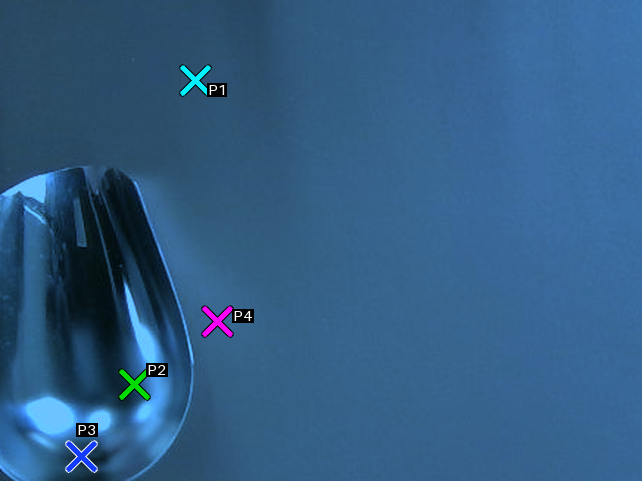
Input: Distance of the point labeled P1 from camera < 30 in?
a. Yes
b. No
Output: a.
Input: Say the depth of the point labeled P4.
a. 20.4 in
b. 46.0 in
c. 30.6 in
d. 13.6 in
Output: d.
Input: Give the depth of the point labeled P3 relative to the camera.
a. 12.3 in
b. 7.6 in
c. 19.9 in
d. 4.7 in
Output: a.
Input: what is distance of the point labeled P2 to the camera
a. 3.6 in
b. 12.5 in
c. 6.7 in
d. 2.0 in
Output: b.
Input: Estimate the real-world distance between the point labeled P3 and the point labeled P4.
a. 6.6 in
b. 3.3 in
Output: b.
